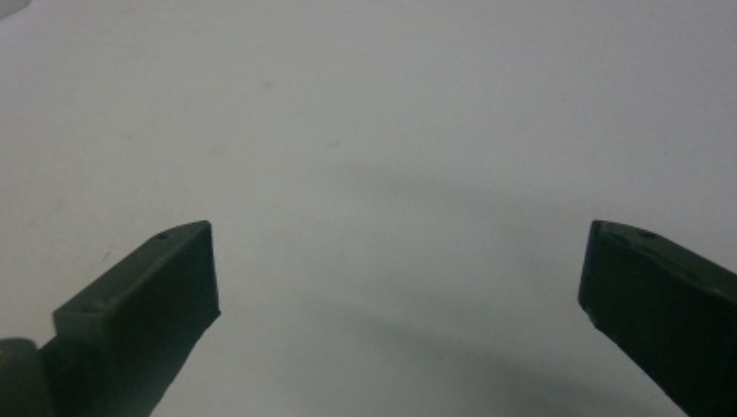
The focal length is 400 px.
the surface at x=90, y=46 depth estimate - 28.2 centimeters
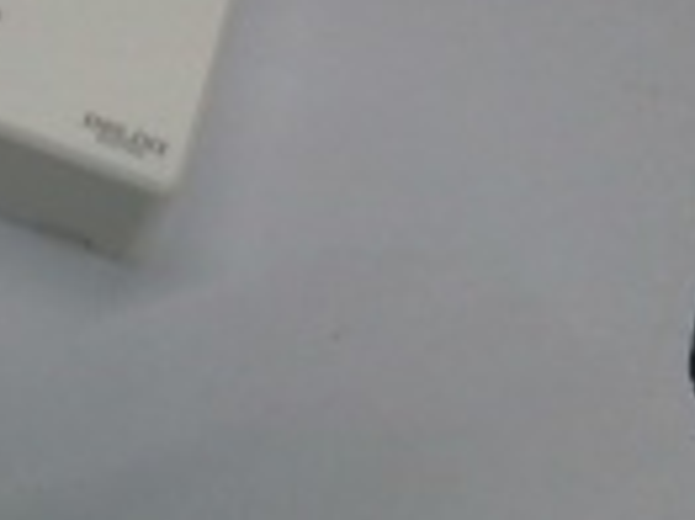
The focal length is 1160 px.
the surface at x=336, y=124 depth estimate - 24.5 centimeters
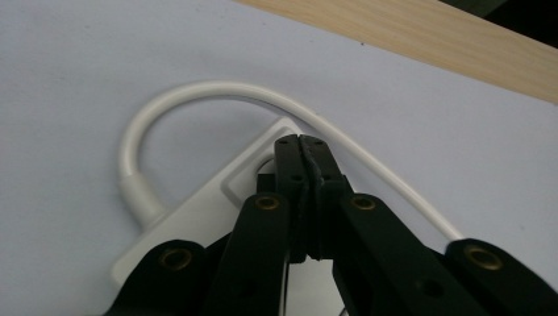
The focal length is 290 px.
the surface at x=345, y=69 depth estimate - 17.3 centimeters
